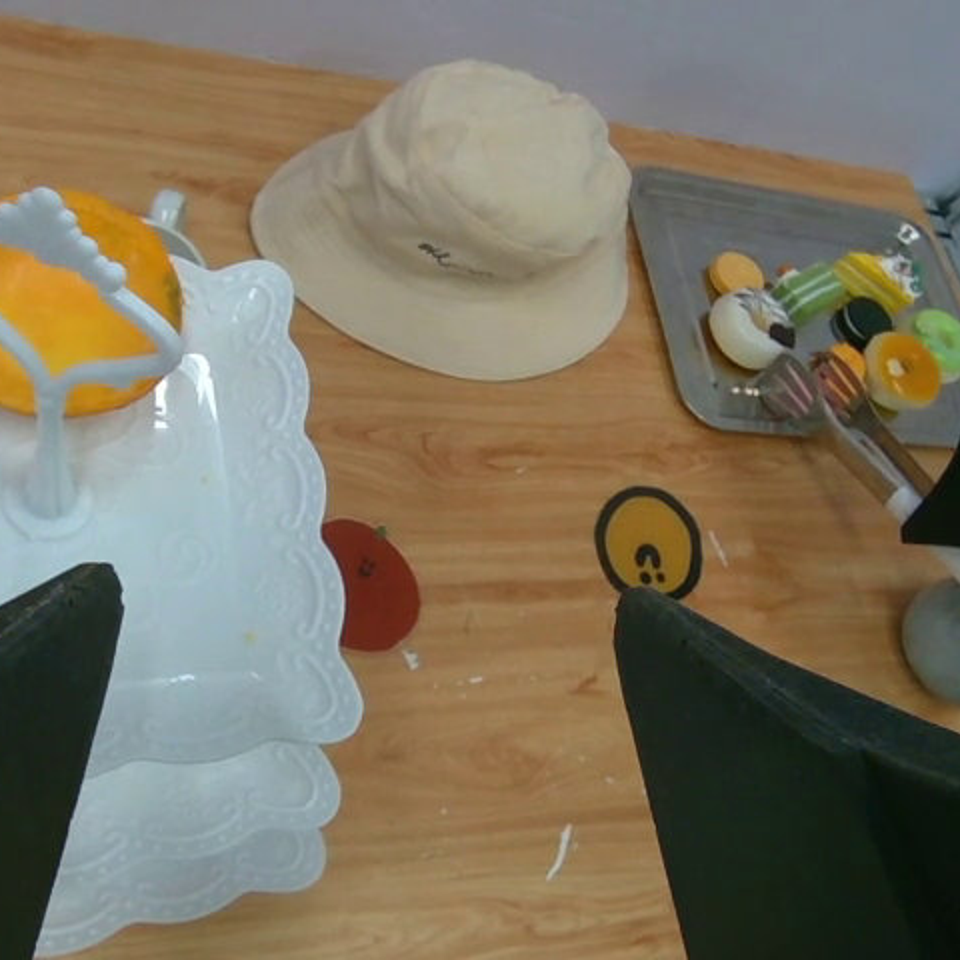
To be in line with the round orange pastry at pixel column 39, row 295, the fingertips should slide 3 inches left.
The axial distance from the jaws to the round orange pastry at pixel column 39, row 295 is 4 inches.
